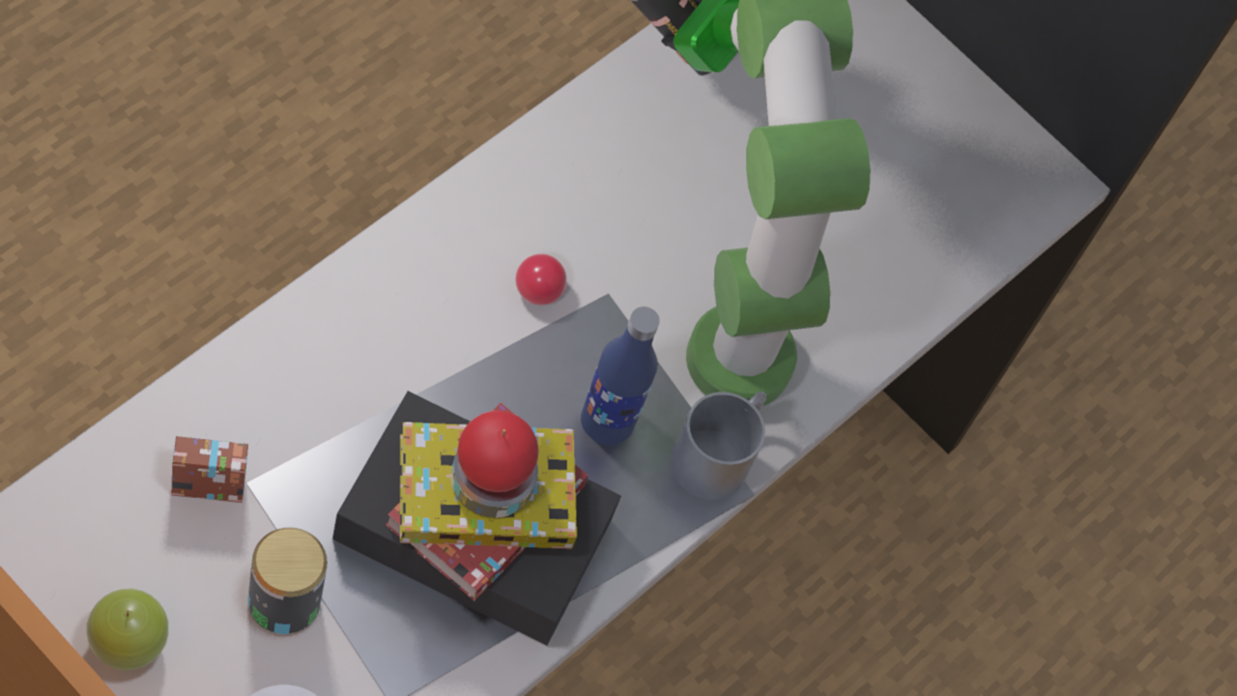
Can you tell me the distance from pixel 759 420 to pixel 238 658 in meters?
0.595

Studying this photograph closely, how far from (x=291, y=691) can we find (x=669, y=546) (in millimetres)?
442

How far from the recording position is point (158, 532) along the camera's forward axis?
266.3cm

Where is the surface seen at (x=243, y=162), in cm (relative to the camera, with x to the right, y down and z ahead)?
(-53.8, -26.5, 371.6)

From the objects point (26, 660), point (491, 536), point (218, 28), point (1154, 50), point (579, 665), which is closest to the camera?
point (26, 660)

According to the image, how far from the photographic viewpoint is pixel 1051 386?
3.768 metres

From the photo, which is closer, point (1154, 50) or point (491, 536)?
point (491, 536)

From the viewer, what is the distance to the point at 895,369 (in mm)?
2898

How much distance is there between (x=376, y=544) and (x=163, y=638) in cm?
23.7

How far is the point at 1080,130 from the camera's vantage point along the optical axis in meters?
3.037

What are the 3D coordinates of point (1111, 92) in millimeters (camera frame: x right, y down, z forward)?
(562, -291, 2954)

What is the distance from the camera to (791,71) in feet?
8.616

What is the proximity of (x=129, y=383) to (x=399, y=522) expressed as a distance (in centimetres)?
102.9

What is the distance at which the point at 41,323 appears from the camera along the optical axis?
11.635 ft

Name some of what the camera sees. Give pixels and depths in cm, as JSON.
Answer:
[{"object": "book", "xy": [460, 525], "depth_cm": 258.5}, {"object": "ball", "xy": [540, 279], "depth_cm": 281.5}]

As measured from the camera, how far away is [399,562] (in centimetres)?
266.1

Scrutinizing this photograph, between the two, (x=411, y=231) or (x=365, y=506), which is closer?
(x=365, y=506)

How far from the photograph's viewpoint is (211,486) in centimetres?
266.0
